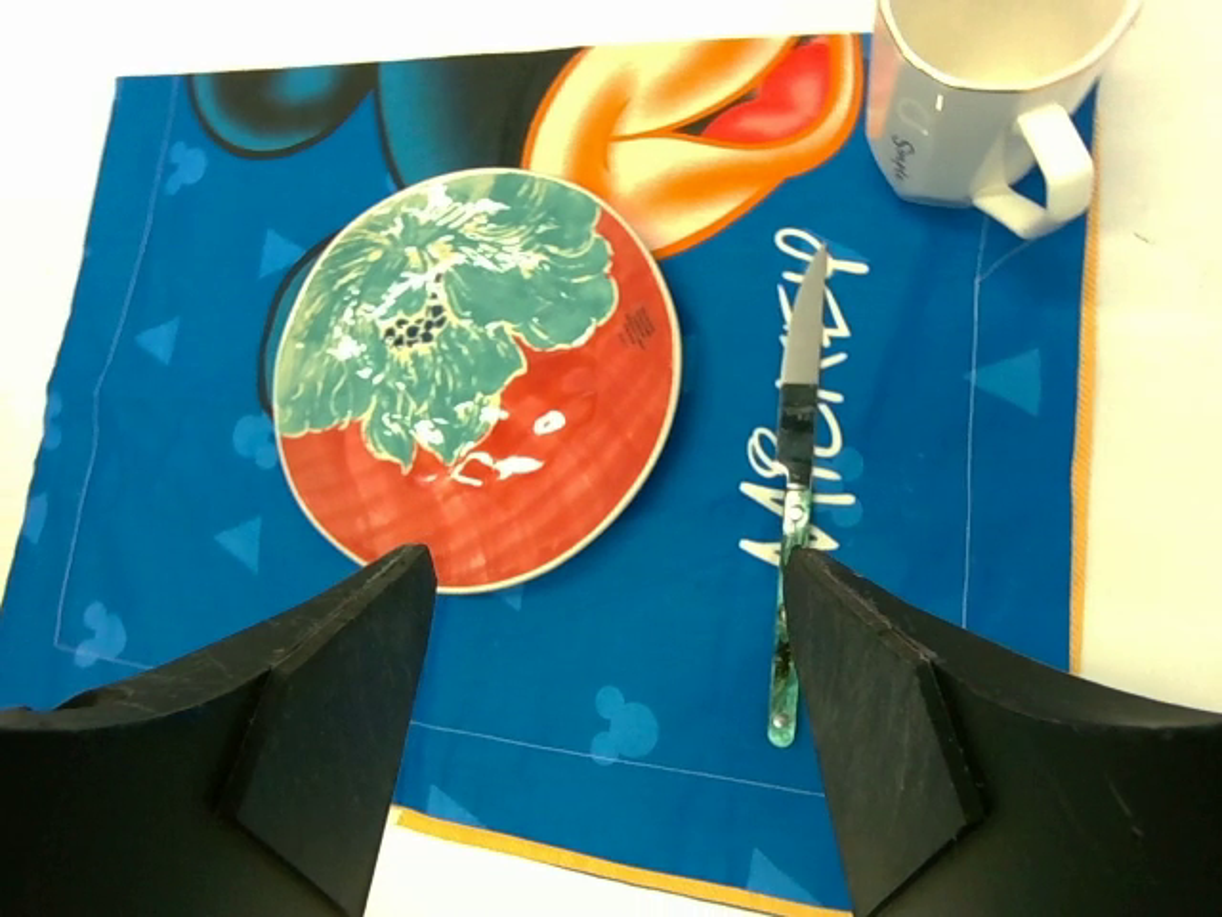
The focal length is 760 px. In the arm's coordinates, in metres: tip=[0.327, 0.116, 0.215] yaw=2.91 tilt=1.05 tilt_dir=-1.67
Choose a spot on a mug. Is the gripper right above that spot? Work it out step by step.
Mug: pixel (984, 86)
Where the gripper would land: (714, 577)
Offset right in the image ≈ 0.107 m
Offset up in the image ≈ 0.160 m
Image right, in the arm's axes = (cos(yaw), sin(yaw)) = (cos(2.91), sin(2.91)) = (-0.973, 0.230)
Image up, in the arm's axes = (-sin(yaw), cos(yaw)) = (-0.230, -0.973)
Move = offset right · image right + offset up · image up = 0.107 · (-0.973, 0.230) + 0.160 · (-0.230, -0.973) = (-0.141, -0.131) m
Target = tip + move = (0.327, 0.116) + (-0.141, -0.131) = (0.186, -0.015) m
Length of the move = √((-0.141)² + (-0.131)²) = 0.192 m
Lined up (within 0.02 m)? 0.192 ≥ 0.02, so no
